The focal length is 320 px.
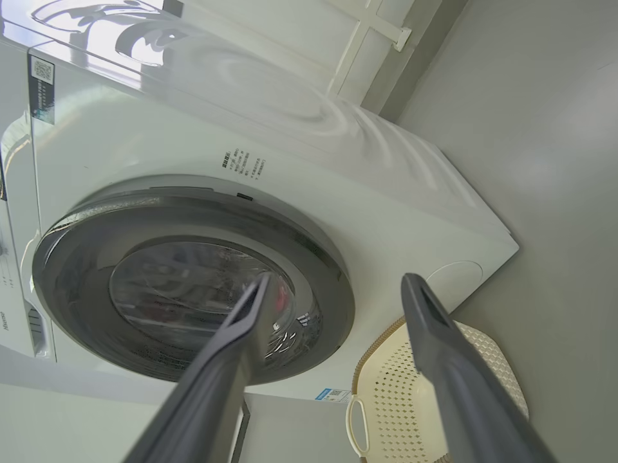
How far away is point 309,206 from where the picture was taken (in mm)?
448

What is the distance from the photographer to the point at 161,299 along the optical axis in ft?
1.99

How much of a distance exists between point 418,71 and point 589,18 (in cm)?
59.8

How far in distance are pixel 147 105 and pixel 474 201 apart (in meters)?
0.57

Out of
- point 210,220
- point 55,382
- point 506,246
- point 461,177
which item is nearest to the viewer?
point 210,220

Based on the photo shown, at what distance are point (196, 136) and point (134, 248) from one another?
0.652ft

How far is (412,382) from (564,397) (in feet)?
1.03

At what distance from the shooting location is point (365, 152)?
0.55 m

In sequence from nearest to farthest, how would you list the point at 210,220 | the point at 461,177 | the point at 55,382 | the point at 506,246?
the point at 210,220
the point at 506,246
the point at 461,177
the point at 55,382

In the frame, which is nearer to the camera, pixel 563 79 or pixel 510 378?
pixel 510 378

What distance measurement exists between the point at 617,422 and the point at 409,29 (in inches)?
49.36

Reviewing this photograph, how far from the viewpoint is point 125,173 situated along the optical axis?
1.349ft

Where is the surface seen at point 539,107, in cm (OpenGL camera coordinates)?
(45.9, 25.0, -61.1)

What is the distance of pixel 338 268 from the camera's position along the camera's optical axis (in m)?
0.45

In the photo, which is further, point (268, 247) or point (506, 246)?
point (506, 246)

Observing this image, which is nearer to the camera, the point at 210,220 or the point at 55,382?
the point at 210,220

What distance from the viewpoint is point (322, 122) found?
570mm

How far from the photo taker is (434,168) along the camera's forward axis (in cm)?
68.4

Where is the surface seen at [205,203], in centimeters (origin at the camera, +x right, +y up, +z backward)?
(-12.3, 3.2, -38.3)

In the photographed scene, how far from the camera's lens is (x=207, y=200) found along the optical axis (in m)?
0.38

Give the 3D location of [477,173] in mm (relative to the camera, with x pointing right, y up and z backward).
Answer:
(390, 136, -718)

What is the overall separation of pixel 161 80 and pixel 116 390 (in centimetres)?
197.9

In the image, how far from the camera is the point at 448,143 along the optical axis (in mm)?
865
